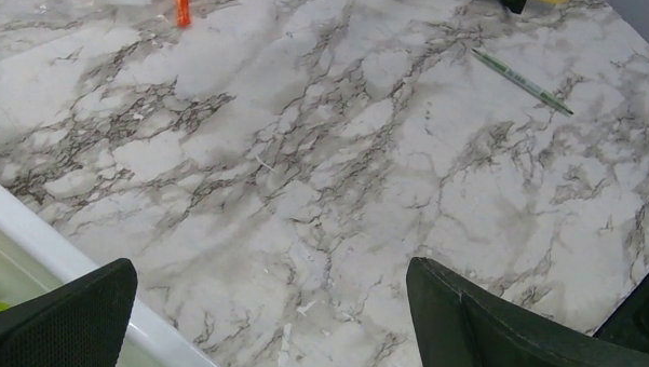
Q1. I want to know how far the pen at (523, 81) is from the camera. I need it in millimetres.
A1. 562 millimetres.

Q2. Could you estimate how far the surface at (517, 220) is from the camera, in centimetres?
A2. 47.8 centimetres.

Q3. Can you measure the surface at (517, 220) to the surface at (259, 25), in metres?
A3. 0.331 metres.

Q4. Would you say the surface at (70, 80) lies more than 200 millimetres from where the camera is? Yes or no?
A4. Yes.

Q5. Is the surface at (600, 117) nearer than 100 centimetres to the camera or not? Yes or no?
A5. Yes.

